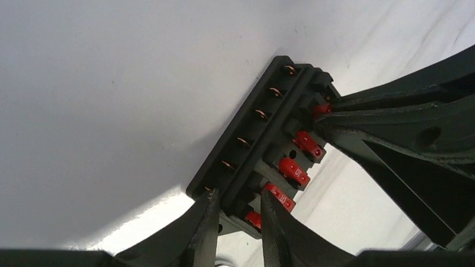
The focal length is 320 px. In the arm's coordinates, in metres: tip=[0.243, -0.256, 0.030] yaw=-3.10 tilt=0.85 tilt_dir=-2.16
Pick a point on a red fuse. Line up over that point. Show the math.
Red fuse: pixel (289, 166)
Going straight down, the gripper lands at: (226, 193)
Gap right in the image: about 0.031 m
Gap up in the image: about 0.011 m
Image right, in the arm's axes = (cos(yaw), sin(yaw)) = (cos(-3.10), sin(-3.10)) = (-0.999, -0.042)
Image up, in the arm's axes = (-sin(yaw), cos(yaw)) = (0.042, -0.999)
Move = gap right * image right + gap up * image up = 0.031 * (-0.999, -0.042) + 0.011 * (0.042, -0.999) = (-0.031, -0.012) m
New position = tip + move = (0.243, -0.256) + (-0.031, -0.012) = (0.212, -0.268) m
Length of the move = sqrt((-0.031)^2 + (-0.012)^2) = 0.033 m
Already lined up (within 0.02 m)? 0.033 >= 0.02, so no
